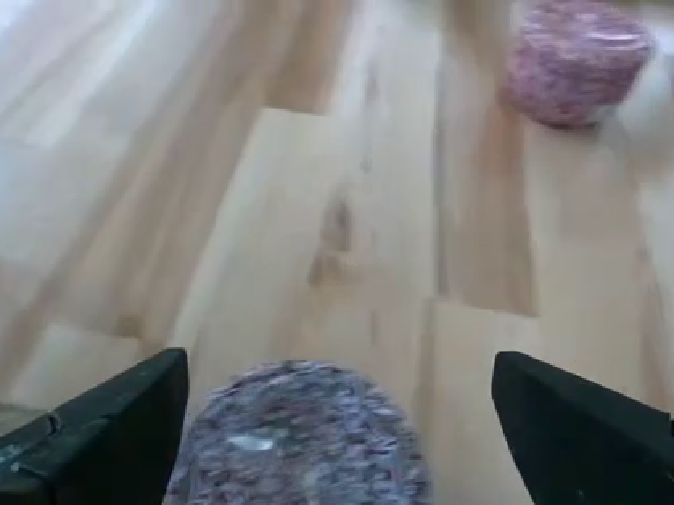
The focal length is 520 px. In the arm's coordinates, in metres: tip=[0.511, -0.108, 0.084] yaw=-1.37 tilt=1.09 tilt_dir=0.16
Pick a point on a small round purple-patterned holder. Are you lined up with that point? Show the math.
Small round purple-patterned holder: pixel (301, 467)
Spot straight below the gripper: (335, 419)
Offset right in the image ≈ -0.008 m
Offset up in the image ≈ -0.011 m
Image right, in the arm's axes = (cos(yaw), sin(yaw)) = (cos(-1.37), sin(-1.37)) = (0.199, -0.980)
Image up, in the arm's axes = (-sin(yaw), cos(yaw)) = (0.980, 0.199)
Move = offset right × image right + offset up × image up = -0.008 × (0.199, -0.980) + (-0.011) × (0.980, 0.199) = (-0.012, 0.006) m
New position = tip + move = (0.511, -0.108) + (-0.012, 0.006) = (0.499, -0.102) m
Distance to move = √((-0.012)² + 0.006²) = 0.013 m
Lined up (within 0.02 m)? 0.013 < 0.02, so yes
